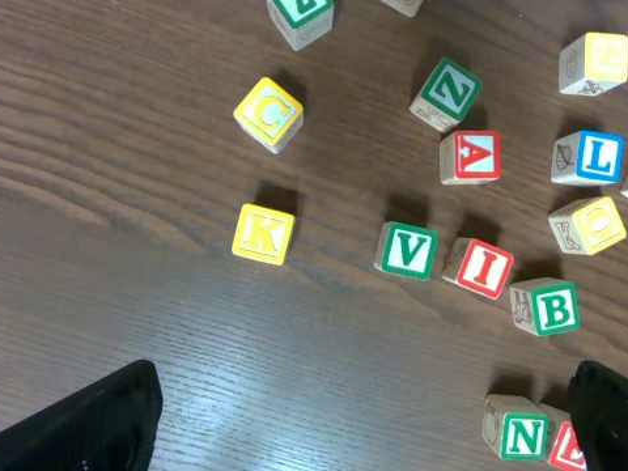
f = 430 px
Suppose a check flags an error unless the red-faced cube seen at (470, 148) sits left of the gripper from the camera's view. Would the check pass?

no

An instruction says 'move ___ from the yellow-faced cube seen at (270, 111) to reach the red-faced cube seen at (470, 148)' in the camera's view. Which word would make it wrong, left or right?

left

